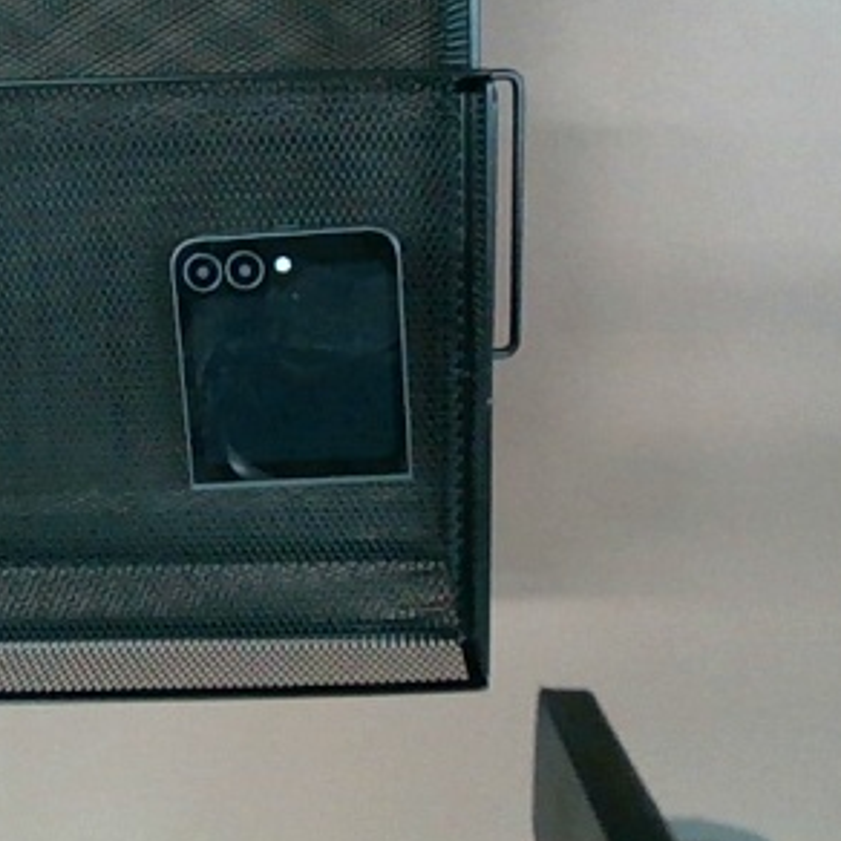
Operator: The phone at (289, 318): how wide? Answer in centimetres.
Robot: 7.1 cm wide.
